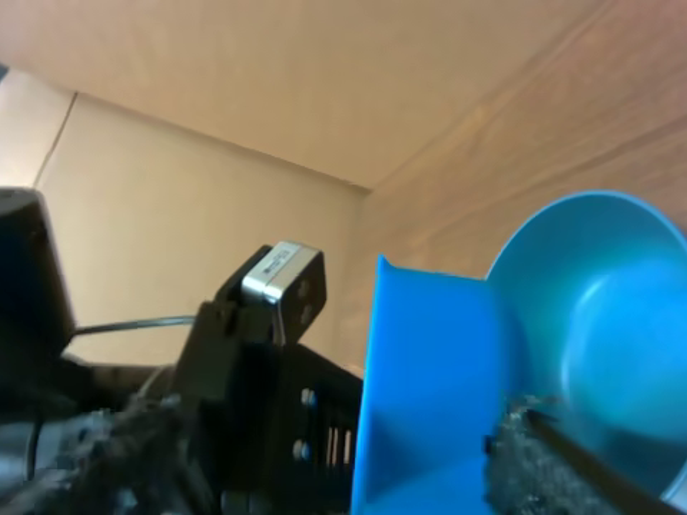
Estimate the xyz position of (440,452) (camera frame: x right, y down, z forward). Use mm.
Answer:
(23, 48, 113)

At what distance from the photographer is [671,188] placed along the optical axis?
30.8 centimetres

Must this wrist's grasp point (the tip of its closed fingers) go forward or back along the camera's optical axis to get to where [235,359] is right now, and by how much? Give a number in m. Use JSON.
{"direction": "forward", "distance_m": 0.059}

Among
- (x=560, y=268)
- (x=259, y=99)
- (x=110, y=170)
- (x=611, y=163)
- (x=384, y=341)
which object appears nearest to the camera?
(x=384, y=341)

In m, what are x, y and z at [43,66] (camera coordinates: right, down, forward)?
(-0.513, -0.327, 0.781)

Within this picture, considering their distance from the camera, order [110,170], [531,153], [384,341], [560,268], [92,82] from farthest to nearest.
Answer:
1. [110,170]
2. [92,82]
3. [531,153]
4. [560,268]
5. [384,341]

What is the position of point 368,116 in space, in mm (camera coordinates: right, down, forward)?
(37, -211, 694)

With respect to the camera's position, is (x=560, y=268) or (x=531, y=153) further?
(x=531, y=153)

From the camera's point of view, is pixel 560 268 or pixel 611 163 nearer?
pixel 560 268

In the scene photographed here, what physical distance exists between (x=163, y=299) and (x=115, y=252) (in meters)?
0.134

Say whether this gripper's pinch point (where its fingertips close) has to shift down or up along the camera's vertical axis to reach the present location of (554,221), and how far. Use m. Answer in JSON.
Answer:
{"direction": "up", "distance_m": 0.055}

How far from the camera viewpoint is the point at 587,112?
40.6 centimetres

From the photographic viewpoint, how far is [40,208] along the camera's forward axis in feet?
0.540

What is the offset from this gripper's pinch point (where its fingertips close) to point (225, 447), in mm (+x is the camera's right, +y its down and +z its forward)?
(-37, 27, 54)

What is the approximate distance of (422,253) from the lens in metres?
0.662

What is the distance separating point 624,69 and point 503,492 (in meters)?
0.400

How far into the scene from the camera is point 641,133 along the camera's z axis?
0.344 m

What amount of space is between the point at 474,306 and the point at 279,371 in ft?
0.266

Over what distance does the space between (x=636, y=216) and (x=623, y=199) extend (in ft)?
0.054

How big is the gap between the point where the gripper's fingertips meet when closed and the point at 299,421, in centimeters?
7.9

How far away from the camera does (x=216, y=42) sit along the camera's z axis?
0.612 m

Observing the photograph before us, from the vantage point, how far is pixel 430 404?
0.380 feet

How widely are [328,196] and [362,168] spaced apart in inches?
7.04

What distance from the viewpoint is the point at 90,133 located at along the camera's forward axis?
37.06 inches

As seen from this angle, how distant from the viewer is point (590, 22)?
43.3 cm

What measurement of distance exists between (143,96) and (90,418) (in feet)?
2.487
